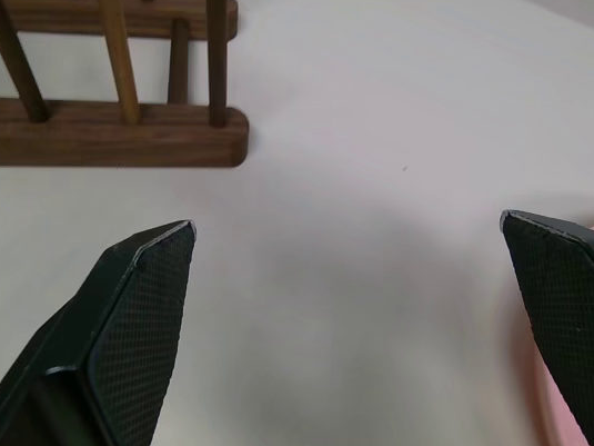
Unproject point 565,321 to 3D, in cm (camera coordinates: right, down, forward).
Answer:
(4.8, 1.8, 7.8)

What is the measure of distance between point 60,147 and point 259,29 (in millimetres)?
157

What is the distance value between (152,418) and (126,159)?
0.150 meters

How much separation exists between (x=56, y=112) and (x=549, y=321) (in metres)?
0.204

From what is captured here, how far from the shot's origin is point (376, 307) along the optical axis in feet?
0.590

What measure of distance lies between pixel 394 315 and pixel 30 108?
17.4cm

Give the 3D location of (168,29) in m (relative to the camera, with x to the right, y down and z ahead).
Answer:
(-0.079, -0.119, 0.266)

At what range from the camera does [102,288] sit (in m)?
0.068

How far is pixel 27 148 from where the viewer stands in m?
0.189

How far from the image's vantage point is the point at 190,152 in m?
0.205

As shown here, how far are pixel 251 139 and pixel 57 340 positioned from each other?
7.08 inches

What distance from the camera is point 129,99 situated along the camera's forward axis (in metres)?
0.185

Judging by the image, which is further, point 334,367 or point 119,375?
point 334,367

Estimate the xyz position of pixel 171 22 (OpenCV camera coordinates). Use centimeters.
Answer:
(-7.7, -12.3, 26.4)

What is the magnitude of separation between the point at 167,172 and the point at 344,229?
0.290 ft

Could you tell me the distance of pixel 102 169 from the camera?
205 millimetres

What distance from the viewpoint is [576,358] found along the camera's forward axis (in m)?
0.075

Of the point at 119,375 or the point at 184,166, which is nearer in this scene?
the point at 119,375

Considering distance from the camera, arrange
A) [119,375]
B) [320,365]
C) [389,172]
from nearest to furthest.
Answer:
[119,375], [320,365], [389,172]

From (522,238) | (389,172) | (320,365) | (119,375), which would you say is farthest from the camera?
(389,172)

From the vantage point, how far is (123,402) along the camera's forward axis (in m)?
0.066

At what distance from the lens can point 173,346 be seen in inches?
3.52

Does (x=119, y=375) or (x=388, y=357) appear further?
(x=388, y=357)
